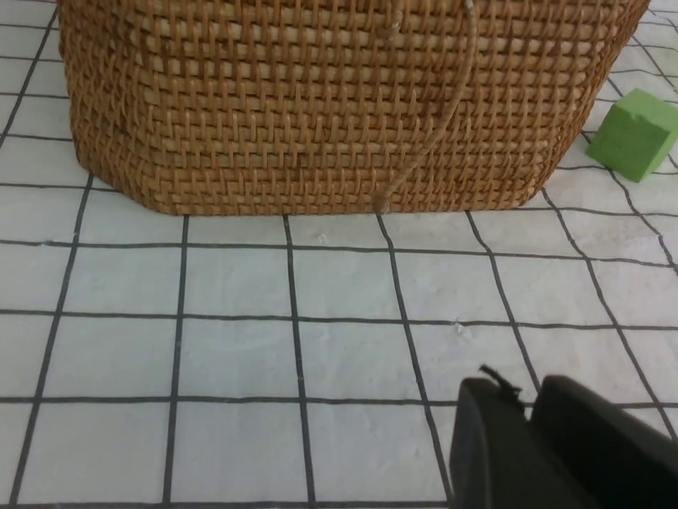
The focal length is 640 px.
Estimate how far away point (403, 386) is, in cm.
24.0
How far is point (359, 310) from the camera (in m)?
0.27
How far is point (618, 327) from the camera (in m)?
0.27
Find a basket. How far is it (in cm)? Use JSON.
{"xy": [337, 107], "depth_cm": 26.5}
